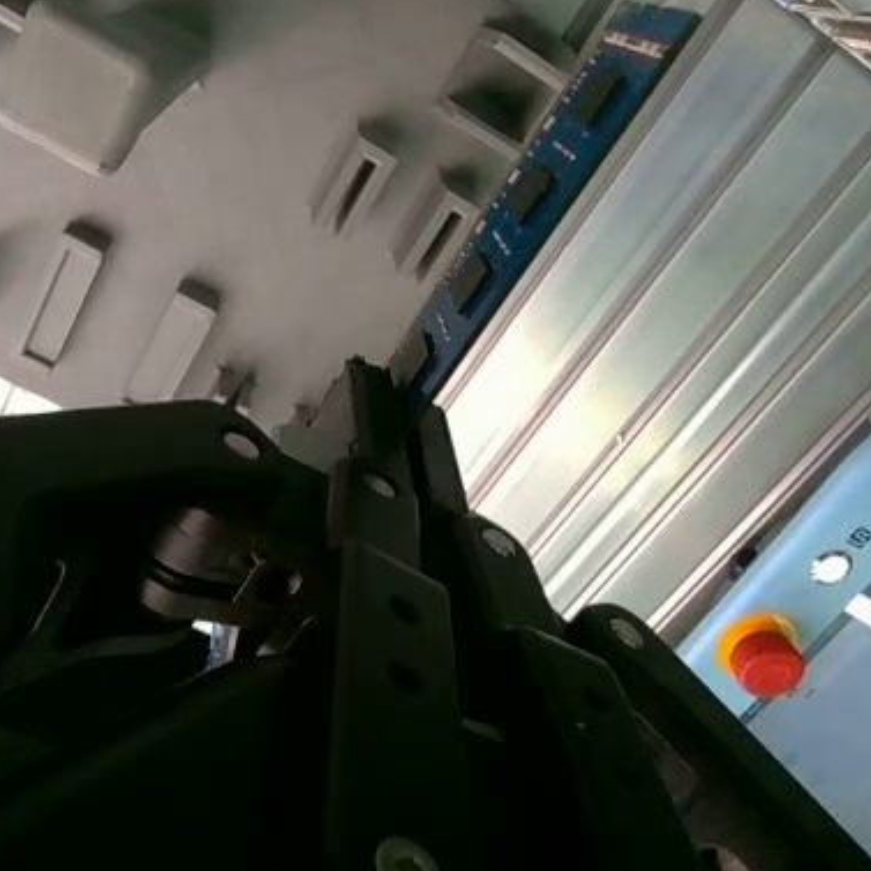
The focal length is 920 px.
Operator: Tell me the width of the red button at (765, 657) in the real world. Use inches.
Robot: 1.2
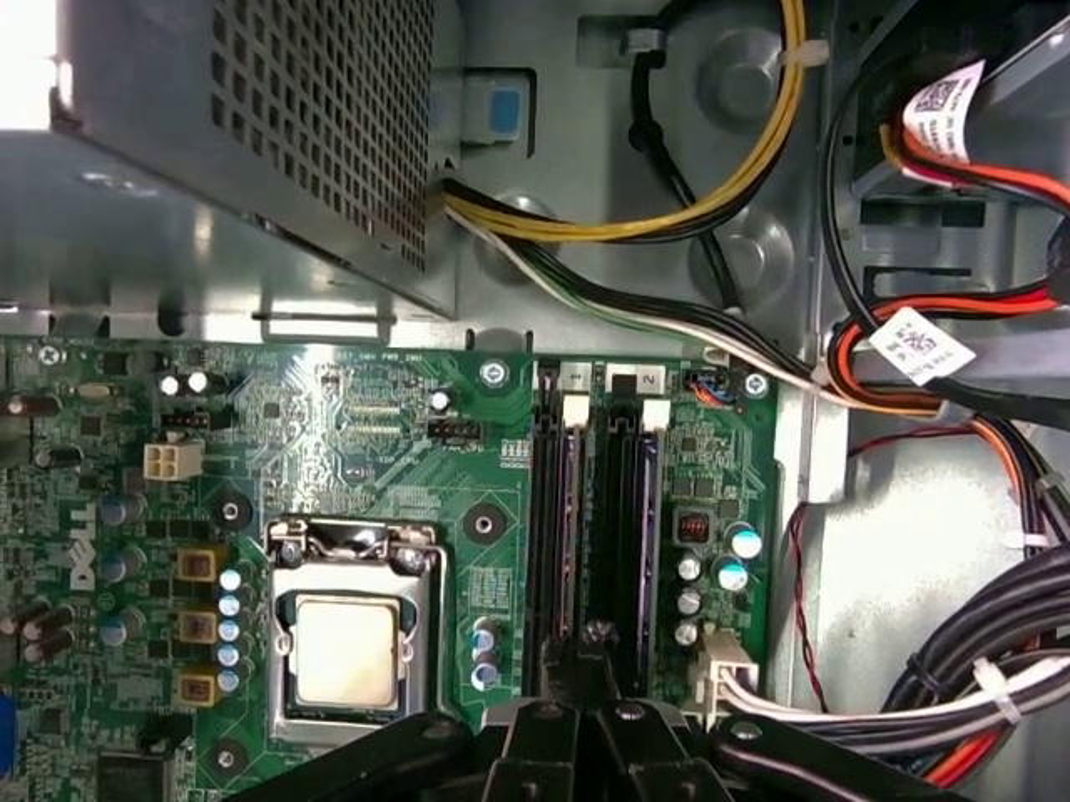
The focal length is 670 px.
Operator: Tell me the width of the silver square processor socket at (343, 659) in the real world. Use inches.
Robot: 1.2
